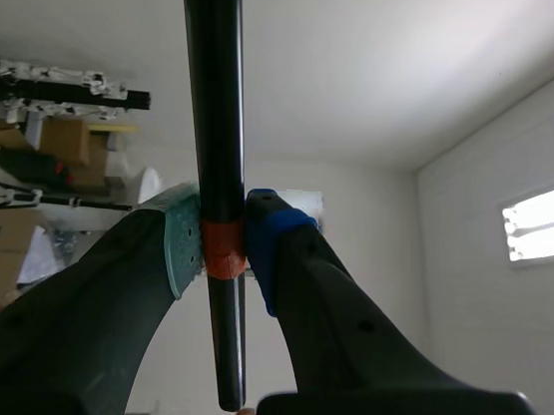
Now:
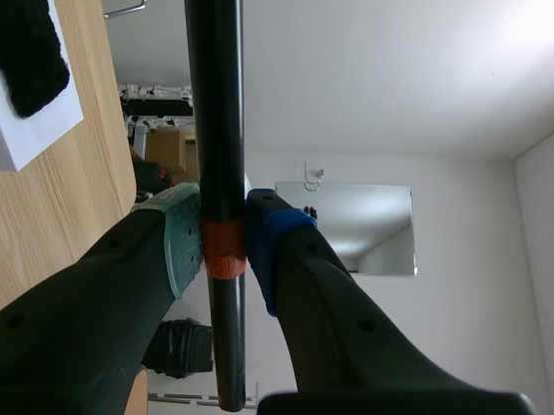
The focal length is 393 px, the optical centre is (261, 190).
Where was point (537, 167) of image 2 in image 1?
[436, 179]
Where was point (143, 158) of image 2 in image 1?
[36, 148]
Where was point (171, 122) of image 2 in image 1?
[71, 109]
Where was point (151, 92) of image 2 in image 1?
[45, 73]
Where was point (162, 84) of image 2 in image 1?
[60, 65]
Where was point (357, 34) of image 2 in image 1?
[278, 35]
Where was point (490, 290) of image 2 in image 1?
[391, 294]
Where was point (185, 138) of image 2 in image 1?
[89, 128]
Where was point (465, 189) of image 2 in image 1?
[373, 196]
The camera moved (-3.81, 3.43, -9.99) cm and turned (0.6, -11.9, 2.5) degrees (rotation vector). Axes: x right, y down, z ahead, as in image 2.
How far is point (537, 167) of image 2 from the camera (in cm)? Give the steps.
Match in image 1: (436, 179)
Lens distortion: small
Corrected for the turn = (436, 179) rotated by (-0.6, 11.9, -2.5) degrees = (545, 171)
Parallax in x = 545 − 537 = 8 px, too small to triangulate
Depth by eye ≈ 247.5 cm
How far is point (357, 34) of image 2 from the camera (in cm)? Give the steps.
Match in image 1: (278, 35)
Lens distortion: small
Corrected for the turn = (278, 35) rotated by (-0.6, 11.9, -2.5) degrees = (354, 33)
Parallax in x = 354 − 357 = -3 px, too small to triangulate
Depth by eye ≈ 163.3 cm
